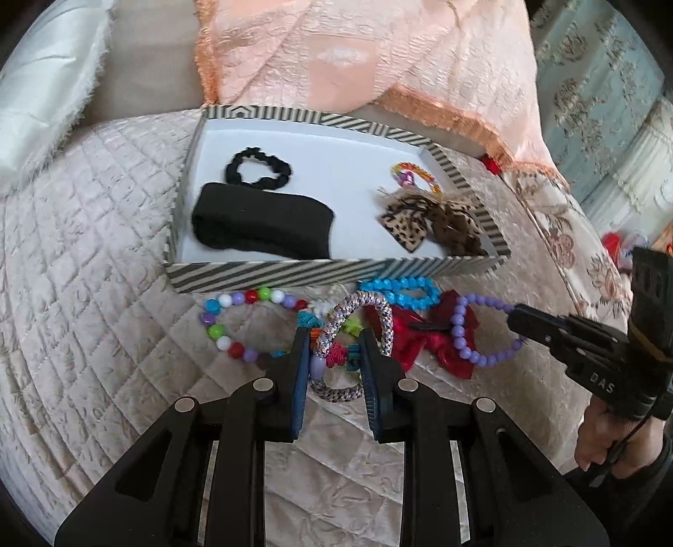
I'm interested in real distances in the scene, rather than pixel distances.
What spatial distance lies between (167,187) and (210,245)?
0.330 feet

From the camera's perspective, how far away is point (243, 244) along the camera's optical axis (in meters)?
0.18

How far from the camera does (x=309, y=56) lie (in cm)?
28.3

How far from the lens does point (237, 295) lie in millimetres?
163

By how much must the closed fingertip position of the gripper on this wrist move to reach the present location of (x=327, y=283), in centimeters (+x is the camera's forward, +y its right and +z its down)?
(6.3, -0.4, -2.9)

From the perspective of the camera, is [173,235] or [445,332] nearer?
[173,235]

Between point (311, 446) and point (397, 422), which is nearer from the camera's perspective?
point (397, 422)

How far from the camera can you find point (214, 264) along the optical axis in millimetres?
137

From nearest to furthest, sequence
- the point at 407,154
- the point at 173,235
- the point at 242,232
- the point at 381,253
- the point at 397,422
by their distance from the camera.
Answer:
the point at 397,422 < the point at 173,235 < the point at 242,232 < the point at 381,253 < the point at 407,154

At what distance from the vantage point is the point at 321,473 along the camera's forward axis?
0.392 ft

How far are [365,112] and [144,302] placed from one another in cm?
42.3

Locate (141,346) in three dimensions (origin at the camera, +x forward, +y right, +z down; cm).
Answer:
(12.8, -12.3, 4.5)

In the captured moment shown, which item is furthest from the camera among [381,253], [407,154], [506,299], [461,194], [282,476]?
[407,154]

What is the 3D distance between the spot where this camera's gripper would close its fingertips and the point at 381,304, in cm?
3.2

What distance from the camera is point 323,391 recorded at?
119mm

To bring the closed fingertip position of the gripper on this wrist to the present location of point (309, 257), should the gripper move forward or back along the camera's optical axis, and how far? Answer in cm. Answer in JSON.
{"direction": "forward", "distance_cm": 6.0}

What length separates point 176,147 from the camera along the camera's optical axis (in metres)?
0.23

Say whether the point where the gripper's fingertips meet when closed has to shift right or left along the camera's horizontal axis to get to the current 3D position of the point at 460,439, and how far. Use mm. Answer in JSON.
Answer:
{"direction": "right", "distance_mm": 41}

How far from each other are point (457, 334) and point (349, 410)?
98mm

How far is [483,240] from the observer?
0.928ft

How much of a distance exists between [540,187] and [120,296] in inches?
31.83

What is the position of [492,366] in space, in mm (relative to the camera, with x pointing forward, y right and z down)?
(197, 148, 84)

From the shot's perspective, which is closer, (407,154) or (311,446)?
(311,446)

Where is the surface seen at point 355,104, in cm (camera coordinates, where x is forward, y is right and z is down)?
(35.3, 3.6, -27.6)

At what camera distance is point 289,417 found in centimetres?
6.9

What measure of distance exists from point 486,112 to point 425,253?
416 millimetres

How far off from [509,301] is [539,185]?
480mm
